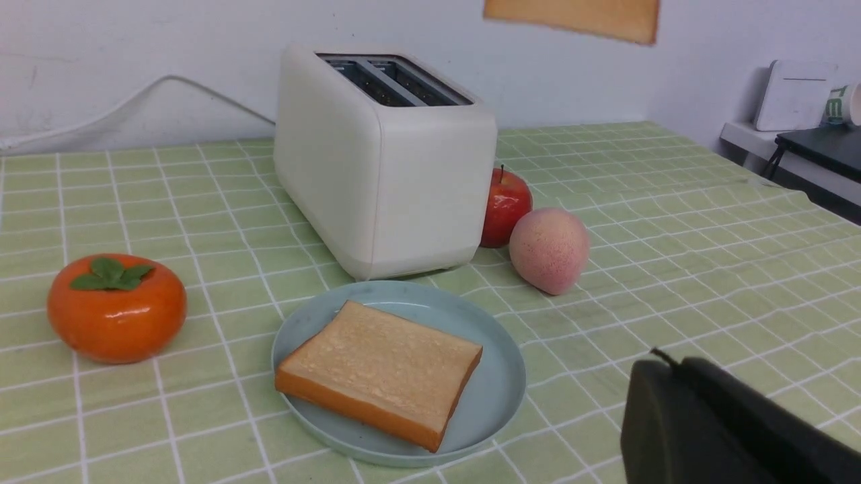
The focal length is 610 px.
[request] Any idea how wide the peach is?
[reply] 74 millimeters.
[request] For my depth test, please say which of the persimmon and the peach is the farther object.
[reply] The peach.
